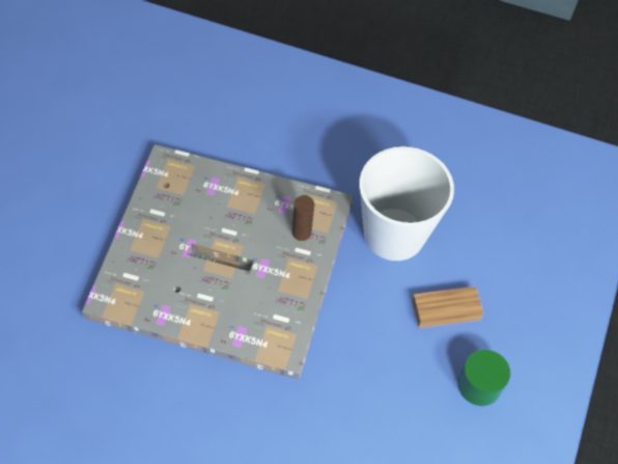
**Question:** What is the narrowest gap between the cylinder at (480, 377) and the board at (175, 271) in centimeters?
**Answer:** 13.6 cm

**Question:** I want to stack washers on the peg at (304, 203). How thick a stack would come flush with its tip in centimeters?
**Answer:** 5.2 cm

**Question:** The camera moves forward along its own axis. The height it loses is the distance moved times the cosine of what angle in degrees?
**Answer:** 30 degrees

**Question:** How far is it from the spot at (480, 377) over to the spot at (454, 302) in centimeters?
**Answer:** 8.4 cm

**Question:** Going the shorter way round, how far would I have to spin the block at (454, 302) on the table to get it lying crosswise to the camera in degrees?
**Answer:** 10 degrees

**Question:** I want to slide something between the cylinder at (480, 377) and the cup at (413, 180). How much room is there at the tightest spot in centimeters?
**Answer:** 11.4 cm

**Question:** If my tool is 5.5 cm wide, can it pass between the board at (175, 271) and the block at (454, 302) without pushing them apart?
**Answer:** yes

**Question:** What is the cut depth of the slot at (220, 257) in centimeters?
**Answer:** 1.3 cm

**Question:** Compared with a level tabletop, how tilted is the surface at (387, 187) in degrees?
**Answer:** 81 degrees

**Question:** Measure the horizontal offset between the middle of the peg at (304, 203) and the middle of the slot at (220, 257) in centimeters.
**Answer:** 8.2 cm

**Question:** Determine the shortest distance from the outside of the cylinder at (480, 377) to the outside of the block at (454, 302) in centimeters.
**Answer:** 4.3 cm

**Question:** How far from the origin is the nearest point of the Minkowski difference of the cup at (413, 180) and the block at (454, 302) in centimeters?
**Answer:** 4.2 cm

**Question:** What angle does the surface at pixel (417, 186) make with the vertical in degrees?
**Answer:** 9 degrees

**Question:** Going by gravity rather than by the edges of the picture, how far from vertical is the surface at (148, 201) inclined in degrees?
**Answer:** 90 degrees

